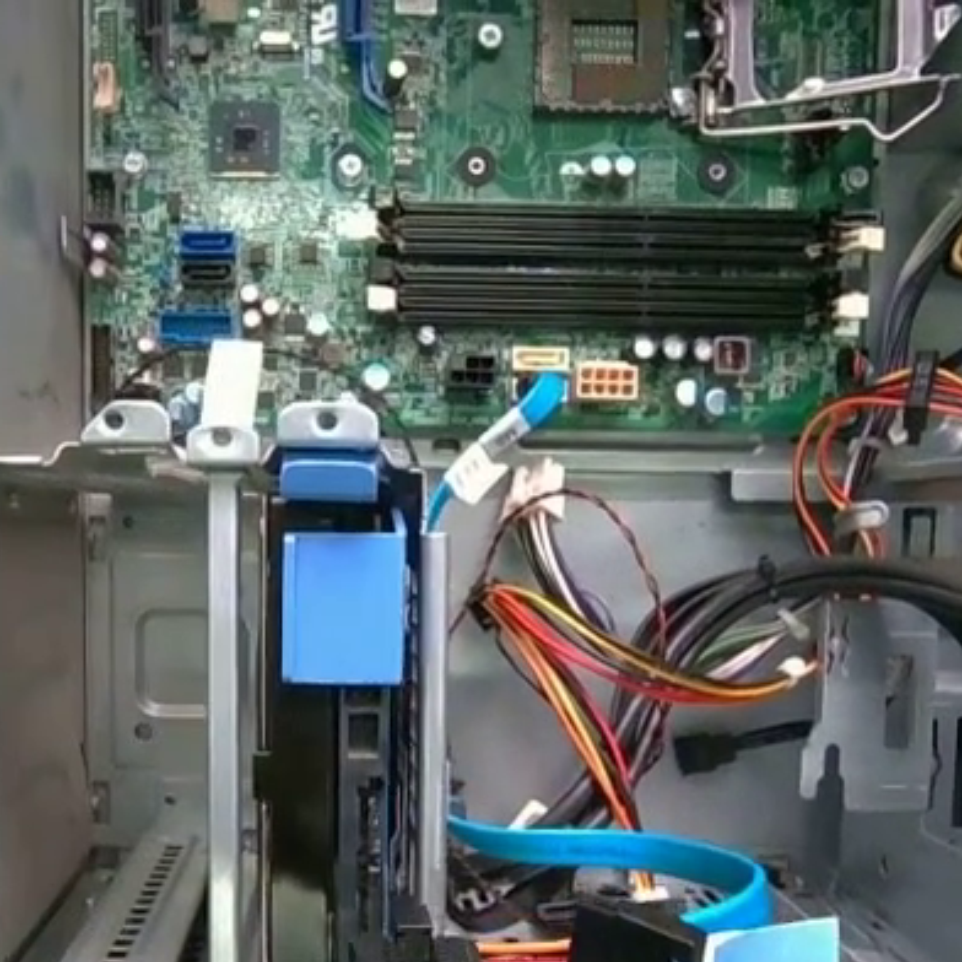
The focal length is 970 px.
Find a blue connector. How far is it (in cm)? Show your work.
Position in the image: (182, 330)
Edge pixels: (158, 328), (234, 328)
Span in the image = 234 − 158 = 76 px
True span ≈ 2.4 cm
Depth = focal length × true span / span in the image = 970 × 2.4 / 76 = 30.6 cm
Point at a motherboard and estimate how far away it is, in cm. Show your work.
Position in the image: (445, 197)
Edge pixels: (87, 219), (865, 219)
Span in the image = 865 − 87 = 778 px
True span ≈ 23.5 cm
Depth = focal length × true span / span in the image = 970 × 23.5 / 778 = 29.3 cm
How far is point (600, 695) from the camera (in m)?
0.275
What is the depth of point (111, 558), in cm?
32.1
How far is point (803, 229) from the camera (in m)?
0.297
